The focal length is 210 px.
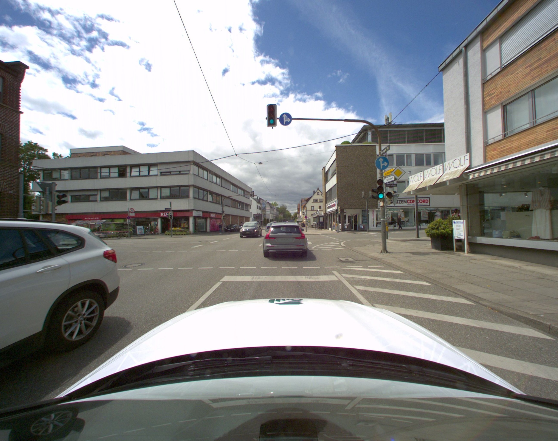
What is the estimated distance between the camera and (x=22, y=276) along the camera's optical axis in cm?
206

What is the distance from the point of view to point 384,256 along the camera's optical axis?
809 centimetres

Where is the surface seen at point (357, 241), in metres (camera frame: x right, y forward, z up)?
(4.68, 13.20, -1.39)

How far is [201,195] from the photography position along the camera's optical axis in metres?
36.5

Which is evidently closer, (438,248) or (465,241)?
(465,241)

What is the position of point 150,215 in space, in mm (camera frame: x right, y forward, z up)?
(-20134, 31731, 573)

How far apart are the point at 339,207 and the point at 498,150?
16.0m

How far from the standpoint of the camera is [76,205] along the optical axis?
33.1 metres

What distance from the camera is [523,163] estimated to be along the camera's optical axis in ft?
17.5

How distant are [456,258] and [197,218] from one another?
33.1 metres

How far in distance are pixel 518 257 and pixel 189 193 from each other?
109ft

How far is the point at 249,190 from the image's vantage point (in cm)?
6030

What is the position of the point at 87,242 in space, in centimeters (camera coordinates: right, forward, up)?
(-267, 285, -32)

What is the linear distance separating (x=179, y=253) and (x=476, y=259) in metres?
12.2

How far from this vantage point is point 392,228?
26.5 metres

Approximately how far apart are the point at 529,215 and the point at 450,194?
4889 millimetres

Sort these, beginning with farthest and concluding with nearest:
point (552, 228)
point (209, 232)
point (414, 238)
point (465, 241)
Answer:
point (209, 232), point (414, 238), point (465, 241), point (552, 228)

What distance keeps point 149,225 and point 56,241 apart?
38402 mm

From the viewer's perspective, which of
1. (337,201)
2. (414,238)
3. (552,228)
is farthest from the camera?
(337,201)

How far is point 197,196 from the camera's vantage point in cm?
3627

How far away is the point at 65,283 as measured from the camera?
7.92ft

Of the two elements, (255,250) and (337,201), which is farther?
(337,201)
